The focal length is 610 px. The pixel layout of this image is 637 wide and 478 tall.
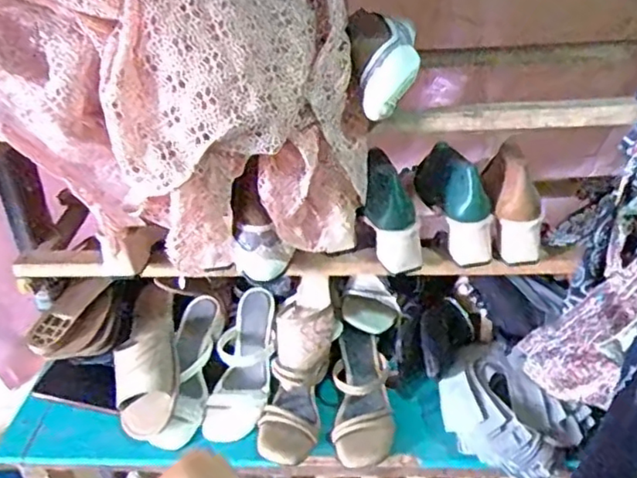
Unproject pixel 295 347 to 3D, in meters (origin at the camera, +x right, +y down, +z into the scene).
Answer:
(-0.033, 0.155, 0.890)

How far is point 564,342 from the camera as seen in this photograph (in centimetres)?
67.4

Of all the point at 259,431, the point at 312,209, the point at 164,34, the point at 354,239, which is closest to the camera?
the point at 164,34

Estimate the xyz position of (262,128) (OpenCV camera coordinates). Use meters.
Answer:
(-0.054, -0.107, 0.581)

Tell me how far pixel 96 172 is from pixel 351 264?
33.8cm

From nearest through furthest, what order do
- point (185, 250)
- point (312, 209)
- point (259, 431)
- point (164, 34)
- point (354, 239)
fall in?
point (164, 34) → point (185, 250) → point (312, 209) → point (354, 239) → point (259, 431)

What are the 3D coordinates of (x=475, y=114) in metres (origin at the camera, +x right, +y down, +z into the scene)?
(0.176, -0.140, 0.673)

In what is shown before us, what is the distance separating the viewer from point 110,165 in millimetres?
651

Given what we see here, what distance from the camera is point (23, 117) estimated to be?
62.3 centimetres

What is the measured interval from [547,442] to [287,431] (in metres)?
0.35

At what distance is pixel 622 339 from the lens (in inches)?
23.69

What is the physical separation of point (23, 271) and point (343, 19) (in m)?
0.54

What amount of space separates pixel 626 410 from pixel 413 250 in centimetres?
28.4

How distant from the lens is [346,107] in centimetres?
65.7

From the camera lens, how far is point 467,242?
76.3cm

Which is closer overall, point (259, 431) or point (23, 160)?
point (23, 160)

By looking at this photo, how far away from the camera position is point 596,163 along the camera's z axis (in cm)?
115.0

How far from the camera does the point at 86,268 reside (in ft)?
2.72

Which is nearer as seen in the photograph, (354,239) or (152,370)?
(354,239)

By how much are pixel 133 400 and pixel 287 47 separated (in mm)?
573

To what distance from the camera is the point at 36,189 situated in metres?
0.83

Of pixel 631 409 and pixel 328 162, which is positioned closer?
pixel 631 409

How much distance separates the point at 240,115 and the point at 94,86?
0.15 m
